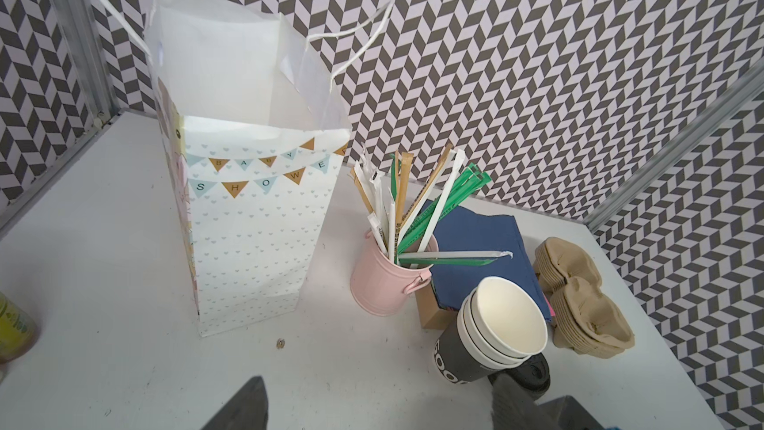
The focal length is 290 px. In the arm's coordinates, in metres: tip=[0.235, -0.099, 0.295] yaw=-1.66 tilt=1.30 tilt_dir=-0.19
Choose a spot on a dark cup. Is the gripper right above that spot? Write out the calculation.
Dark cup: at (460, 368)
Where the gripper would land: below the picture
Gap right in the picture ≈ 0.199 m
Gap up in the picture ≈ 0.112 m
Picture right, in the arm's axes = (cos(yaw), sin(yaw)) = (cos(-1.66), sin(-1.66)) = (-0.089, -0.996)
Picture up, in the arm's axes = (-sin(yaw), cos(yaw)) = (0.996, -0.089)
Move = gap right × picture right + gap up × picture up = 0.199 × (-0.089, -0.996) + 0.112 × (0.996, -0.089) = (0.094, -0.208) m
Goal = tip + move = (0.235, -0.099) + (0.094, -0.208) = (0.329, -0.307) m
Distance to move = √(0.094² + (-0.208)²) = 0.228 m
Lined up (within 0.02 m)? 0.228 ≥ 0.02, so no
